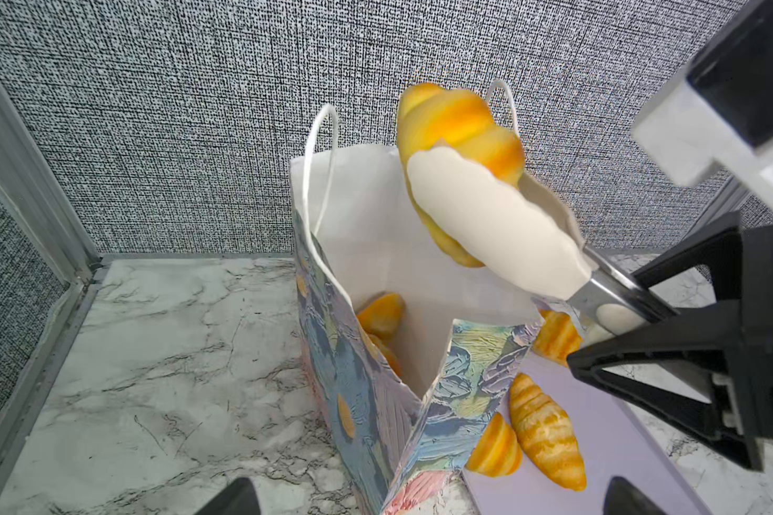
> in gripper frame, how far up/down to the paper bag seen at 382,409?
Down: 7.5 cm.
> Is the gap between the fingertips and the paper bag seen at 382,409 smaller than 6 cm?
No.
